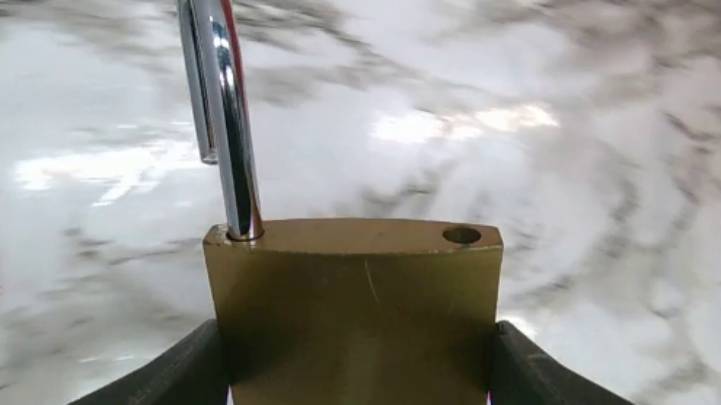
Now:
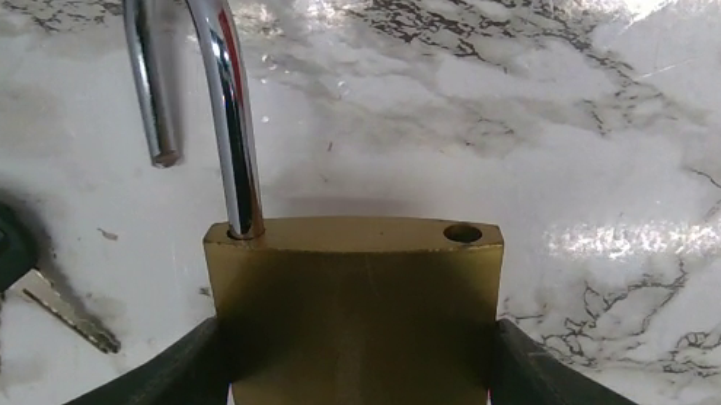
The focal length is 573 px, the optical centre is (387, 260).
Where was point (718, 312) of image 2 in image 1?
[463, 208]
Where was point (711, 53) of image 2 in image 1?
[413, 34]
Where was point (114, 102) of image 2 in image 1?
out of view
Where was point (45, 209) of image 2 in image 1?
out of view
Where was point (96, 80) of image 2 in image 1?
out of view
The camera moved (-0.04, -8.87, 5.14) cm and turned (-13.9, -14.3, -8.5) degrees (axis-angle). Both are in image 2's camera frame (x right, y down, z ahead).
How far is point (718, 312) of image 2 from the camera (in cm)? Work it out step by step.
In image 1: (463, 208)
Lens distortion: small
Without the rotation = (463, 208) rotated by (13.9, 14.3, 8.5) degrees = (645, 78)
Shift in y = 78 - 312 = -234 px
Pixels from centre = 78 - 260 = -182 px
Depth = (focal length * move down - pixels from centre * move ahead) / shift = (573 * (-8.87) - (-182) * 5.14) / (-234) = (-5082.51 - (-935.48)) / (-234) = -4147.03 / (-234) = 17.7 cm
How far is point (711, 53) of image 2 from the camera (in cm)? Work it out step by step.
In image 1: (413, 34)
Lens distortion: small
Without the rotation = (413, 34) rotated by (13.9, 14.3, 8.5) degrees = (629, -147)
Shift in y = -147 - 53 = -200 px
Pixels from centre = -147 - 260 = -407 px
Depth = (focal length * move down - pixels from centre * move ahead) / shift = (573 * (-8.87) - (-407) * 5.14) / (-200) = (-5082.51 - (-2091.98)) / (-200) = -2990.53 / (-200) = 15.0 cm
